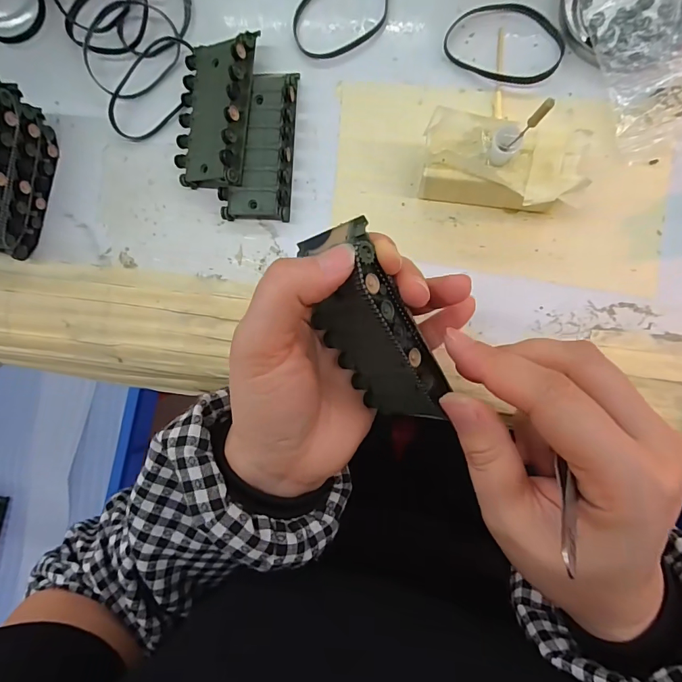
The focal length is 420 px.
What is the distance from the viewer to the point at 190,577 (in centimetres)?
22.9

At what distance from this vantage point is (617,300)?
0.788ft

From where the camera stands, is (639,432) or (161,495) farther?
(161,495)

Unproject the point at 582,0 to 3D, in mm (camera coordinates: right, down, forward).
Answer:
(143, -201, 247)

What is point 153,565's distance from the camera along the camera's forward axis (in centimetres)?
21.0

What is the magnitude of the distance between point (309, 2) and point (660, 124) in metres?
0.228

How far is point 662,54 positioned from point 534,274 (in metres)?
0.136

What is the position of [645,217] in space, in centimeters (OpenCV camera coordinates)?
(17.7, -7.1, 24.1)

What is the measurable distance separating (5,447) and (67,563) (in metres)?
0.479

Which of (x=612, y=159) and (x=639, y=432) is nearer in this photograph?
(x=639, y=432)

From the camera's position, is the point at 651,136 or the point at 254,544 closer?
the point at 254,544

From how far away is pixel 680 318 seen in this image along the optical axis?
0.767ft

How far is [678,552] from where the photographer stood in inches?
7.67

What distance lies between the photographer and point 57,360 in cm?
29.0

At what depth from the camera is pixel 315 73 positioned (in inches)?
10.79

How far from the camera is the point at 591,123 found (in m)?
0.242

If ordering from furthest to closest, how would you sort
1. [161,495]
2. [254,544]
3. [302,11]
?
[302,11] → [161,495] → [254,544]

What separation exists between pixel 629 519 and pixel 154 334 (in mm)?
261

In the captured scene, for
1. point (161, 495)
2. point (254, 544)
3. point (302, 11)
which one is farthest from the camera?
point (302, 11)

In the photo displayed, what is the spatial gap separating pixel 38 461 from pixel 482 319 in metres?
0.659

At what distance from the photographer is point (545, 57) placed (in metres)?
0.251

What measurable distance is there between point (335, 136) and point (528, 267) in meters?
0.146

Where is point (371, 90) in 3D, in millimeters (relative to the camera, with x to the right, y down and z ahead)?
(20, -158, 266)
